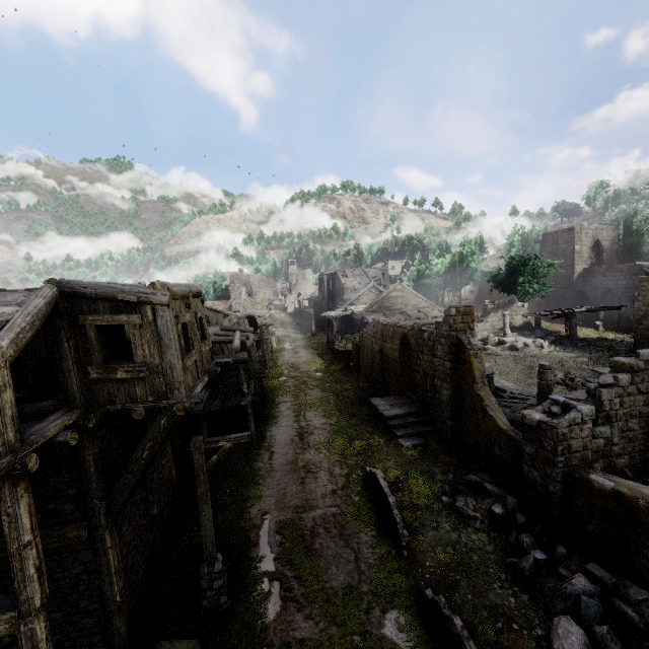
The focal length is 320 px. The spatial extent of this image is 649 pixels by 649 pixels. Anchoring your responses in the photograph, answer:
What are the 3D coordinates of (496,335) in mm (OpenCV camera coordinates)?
(16784, 1040, 31688)

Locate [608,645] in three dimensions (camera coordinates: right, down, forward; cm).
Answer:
(641, 723, 731)

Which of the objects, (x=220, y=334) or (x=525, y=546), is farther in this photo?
(x=220, y=334)

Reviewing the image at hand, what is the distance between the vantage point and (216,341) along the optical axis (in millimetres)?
19250

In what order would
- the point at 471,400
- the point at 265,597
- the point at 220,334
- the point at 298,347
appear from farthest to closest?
the point at 298,347
the point at 220,334
the point at 471,400
the point at 265,597

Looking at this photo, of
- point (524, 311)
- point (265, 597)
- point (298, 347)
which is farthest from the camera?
point (298, 347)

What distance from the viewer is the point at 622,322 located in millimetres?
32125

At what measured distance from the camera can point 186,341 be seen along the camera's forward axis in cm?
959

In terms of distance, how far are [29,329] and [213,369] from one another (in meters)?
5.56

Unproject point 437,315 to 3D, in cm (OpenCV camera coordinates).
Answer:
(1172, -89, 3362)

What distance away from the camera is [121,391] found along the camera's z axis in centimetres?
794

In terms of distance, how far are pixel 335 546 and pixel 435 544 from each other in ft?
10.8

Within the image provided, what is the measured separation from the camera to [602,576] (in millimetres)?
8484

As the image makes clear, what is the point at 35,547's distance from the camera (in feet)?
19.1

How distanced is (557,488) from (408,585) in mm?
5409

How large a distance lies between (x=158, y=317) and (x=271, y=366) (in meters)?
27.8

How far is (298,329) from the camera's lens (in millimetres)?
63938

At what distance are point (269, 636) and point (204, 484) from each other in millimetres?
3962

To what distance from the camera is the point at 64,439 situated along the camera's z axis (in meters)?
6.48

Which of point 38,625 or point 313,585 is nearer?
point 38,625

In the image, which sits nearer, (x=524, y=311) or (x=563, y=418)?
(x=563, y=418)

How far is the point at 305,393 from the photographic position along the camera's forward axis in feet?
80.2

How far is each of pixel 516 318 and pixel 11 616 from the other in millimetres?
37437
